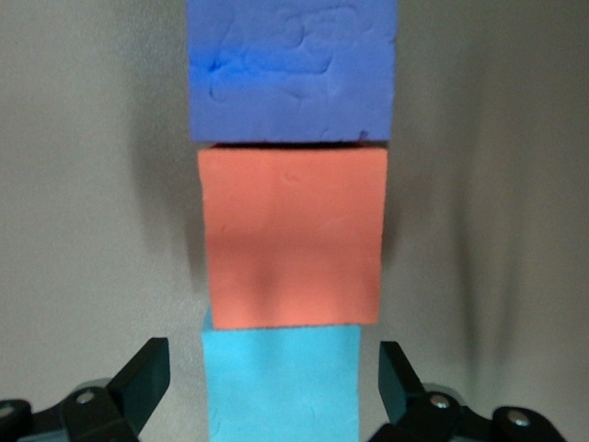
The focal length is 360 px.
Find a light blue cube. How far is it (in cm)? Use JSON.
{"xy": [281, 381], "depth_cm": 13.1}
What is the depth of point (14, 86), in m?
0.148
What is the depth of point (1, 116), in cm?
15.1
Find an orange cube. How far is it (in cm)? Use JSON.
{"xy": [293, 235], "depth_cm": 12.0}
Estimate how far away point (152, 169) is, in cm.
16.2
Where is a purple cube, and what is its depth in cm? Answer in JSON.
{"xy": [293, 69], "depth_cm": 10.5}
